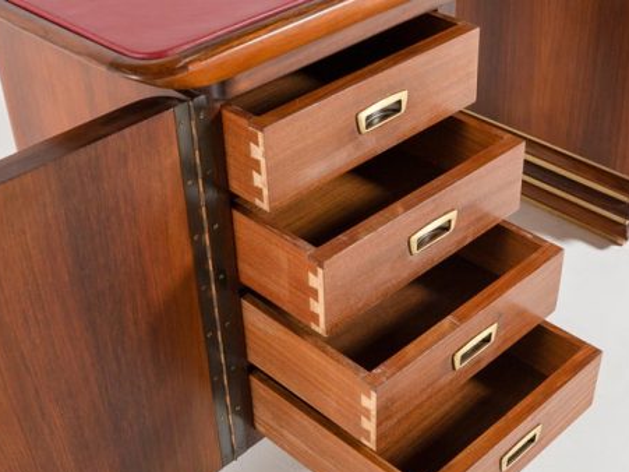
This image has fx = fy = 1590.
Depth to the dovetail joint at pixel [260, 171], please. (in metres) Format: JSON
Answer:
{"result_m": 2.06}
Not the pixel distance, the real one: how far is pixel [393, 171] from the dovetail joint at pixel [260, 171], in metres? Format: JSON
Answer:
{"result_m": 0.46}
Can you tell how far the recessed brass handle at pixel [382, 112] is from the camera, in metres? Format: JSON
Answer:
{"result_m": 2.19}
